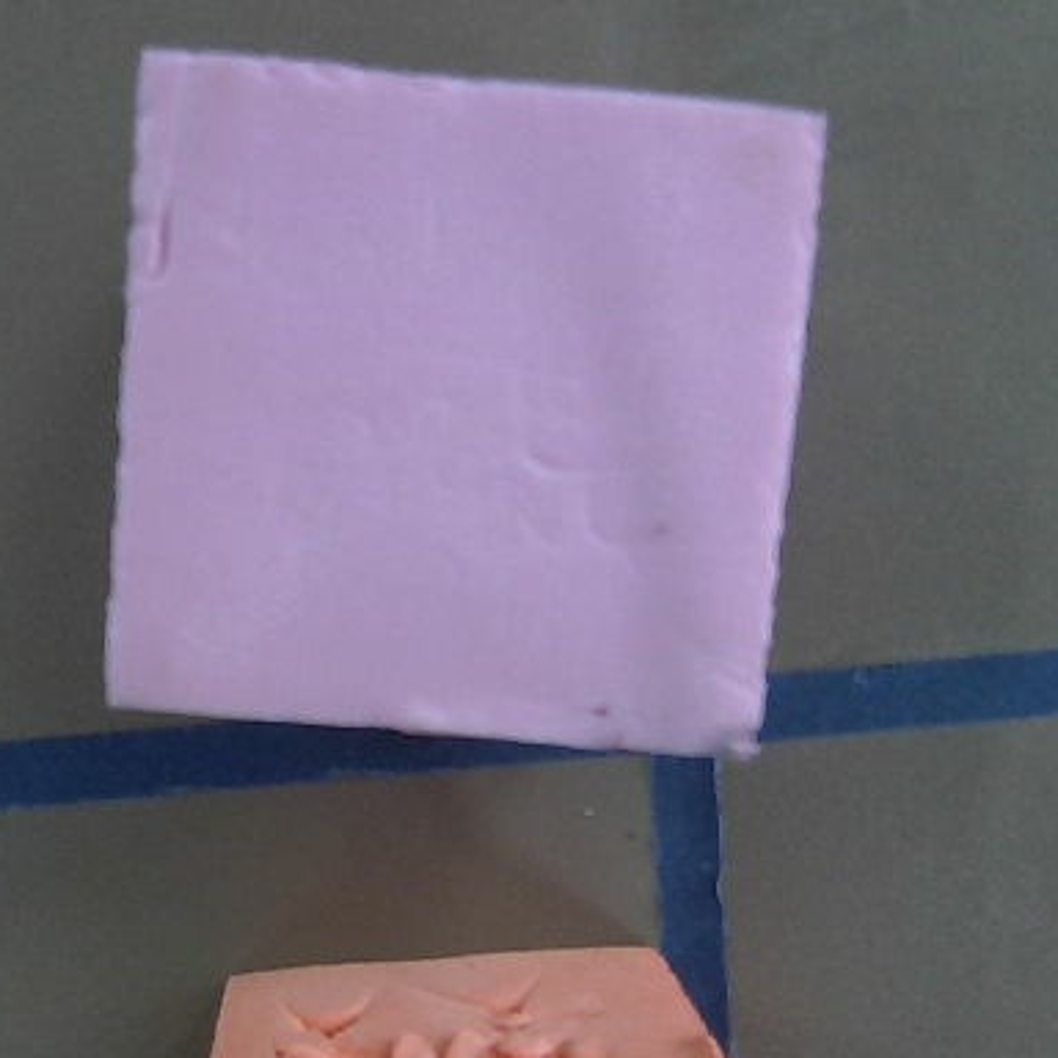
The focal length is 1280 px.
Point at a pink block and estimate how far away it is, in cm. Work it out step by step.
Pixel: (464, 337)
Edges: (126, 377), (790, 432)
Size in pixels = sqrt((790 - 126)^2 + (432 - 377)^2) = 666 px
Physical size ≈ 6.1 cm
Depth = focal length * physical size / size in pixels = 1280 * 6.1 / 666 = 11.7 cm
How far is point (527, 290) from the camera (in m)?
0.12
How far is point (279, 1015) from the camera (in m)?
0.16
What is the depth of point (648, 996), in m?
0.16
